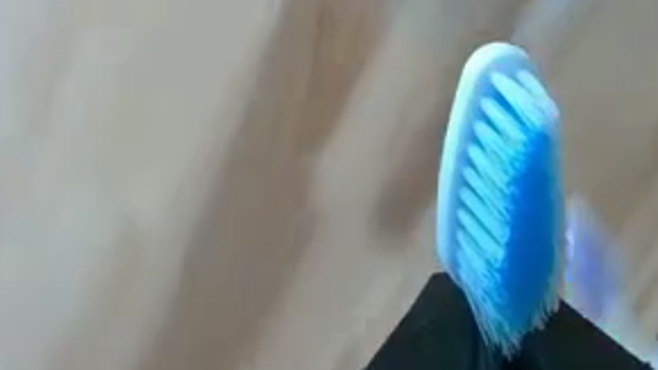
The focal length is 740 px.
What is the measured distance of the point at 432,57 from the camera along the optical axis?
0.28 metres

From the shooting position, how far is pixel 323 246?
30.2 centimetres

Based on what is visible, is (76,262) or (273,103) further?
(76,262)

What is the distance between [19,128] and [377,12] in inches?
6.81

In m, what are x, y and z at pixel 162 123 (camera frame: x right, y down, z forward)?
(-0.069, -0.026, 0.320)

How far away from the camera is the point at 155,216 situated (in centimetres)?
32.6

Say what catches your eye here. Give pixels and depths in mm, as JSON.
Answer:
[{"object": "blue-bristled toothbrush", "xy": [498, 182], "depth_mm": 88}]

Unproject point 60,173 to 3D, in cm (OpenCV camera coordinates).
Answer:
(-11.8, -0.5, 33.9)

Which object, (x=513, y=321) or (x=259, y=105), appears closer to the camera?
(x=513, y=321)

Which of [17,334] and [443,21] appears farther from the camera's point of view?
[17,334]

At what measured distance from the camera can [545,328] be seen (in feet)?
0.27

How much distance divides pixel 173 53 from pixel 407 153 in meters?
0.11

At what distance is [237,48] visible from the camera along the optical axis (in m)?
0.30

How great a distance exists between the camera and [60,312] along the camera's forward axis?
0.35m

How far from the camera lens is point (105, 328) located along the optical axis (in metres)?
0.34

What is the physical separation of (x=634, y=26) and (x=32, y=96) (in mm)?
255

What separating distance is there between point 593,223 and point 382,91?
3.74 inches

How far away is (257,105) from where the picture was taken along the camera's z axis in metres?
0.30
